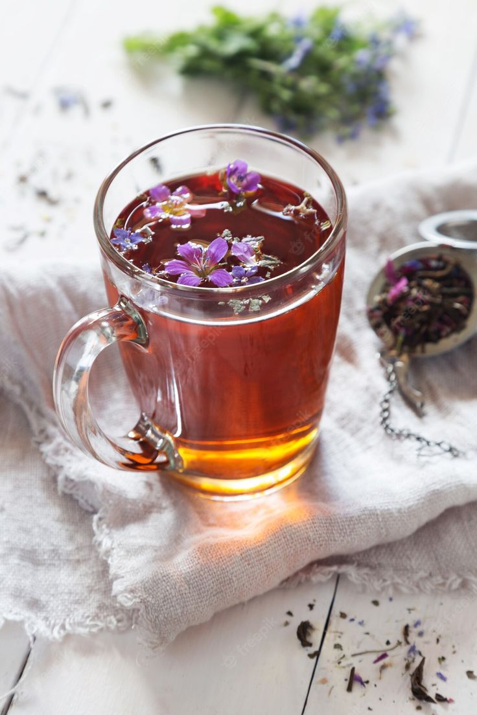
| required jaw opening for the mug handle (mm) | 35 |
| the bunch of green herbs width estimate (mm) | 56 |
| real length of the purple wildflower sprig at (221, 261) (mm) | 37 |
| distance from camera to the mug handle (mm) | 436 |
| the metal infuser chain depth value (mm) | 501 |
